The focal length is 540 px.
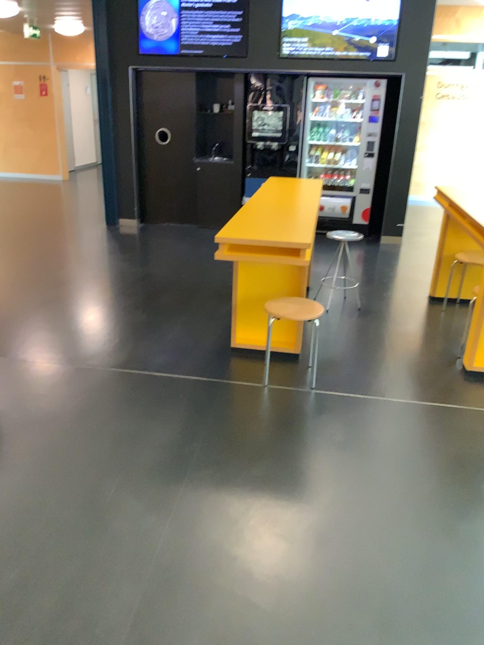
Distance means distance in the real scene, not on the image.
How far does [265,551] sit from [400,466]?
837 mm

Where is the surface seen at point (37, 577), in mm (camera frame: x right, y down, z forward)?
(-703, 905, 1859)

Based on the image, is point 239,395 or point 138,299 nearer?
point 239,395

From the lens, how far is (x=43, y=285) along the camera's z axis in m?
4.65

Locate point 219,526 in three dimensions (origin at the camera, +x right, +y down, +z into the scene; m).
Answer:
(-0.08, 0.83, 2.11)

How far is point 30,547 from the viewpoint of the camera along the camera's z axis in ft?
6.51

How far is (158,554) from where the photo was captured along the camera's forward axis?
6.45ft

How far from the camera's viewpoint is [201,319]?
13.3 ft

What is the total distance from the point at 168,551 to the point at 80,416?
1054mm

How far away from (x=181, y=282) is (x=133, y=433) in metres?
2.33

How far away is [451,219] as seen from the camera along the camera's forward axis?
14.7 ft

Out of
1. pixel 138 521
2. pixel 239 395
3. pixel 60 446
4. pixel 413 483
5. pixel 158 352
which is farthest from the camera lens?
pixel 158 352

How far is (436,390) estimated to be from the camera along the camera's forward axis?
3162 mm

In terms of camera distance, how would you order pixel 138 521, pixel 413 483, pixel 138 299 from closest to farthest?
pixel 138 521, pixel 413 483, pixel 138 299

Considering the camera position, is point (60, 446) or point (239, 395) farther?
point (239, 395)

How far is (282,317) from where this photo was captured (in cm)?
329

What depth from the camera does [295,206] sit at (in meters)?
3.52

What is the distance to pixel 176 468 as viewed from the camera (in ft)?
7.97

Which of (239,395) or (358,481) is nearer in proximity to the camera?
(358,481)

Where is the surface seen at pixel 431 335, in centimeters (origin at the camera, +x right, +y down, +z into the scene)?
(138, 14, 391)

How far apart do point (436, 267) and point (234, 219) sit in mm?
2051

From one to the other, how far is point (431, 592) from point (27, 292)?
376 centimetres

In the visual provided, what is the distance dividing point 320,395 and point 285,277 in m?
0.78
